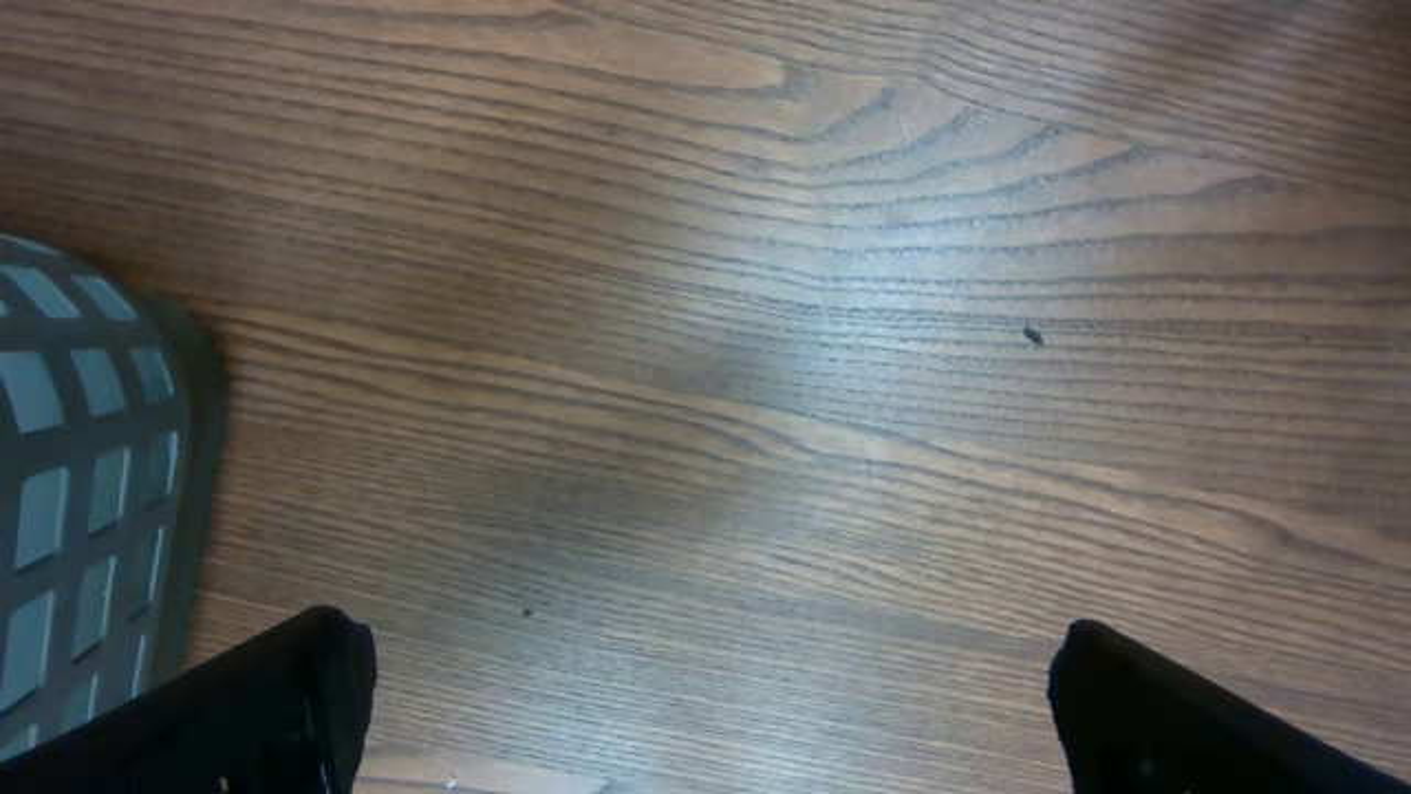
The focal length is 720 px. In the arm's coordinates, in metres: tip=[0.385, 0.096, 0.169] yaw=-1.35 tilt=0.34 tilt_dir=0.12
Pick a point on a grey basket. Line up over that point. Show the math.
Grey basket: at (95, 389)
Going straight down, the gripper lands at: (690, 433)
Gap right in the image ≈ -0.152 m
Gap up in the image ≈ 0.025 m
Image right, in the arm's axes = (cos(yaw), sin(yaw)) = (cos(-1.35), sin(-1.35)) = (0.219, -0.976)
Image up, in the arm's axes = (-sin(yaw), cos(yaw)) = (0.976, 0.219)
Move = gap right × image right + gap up × image up = -0.152 × (0.219, -0.976) + 0.025 × (0.976, 0.219) = (-0.009, 0.154) m
New position = tip + move = (0.385, 0.096) + (-0.009, 0.154) = (0.376, 0.250) m
Distance to move = √((-0.009)² + 0.154²) = 0.154 m
Already lined up (within 0.02 m)? 0.154 ≥ 0.02, so no
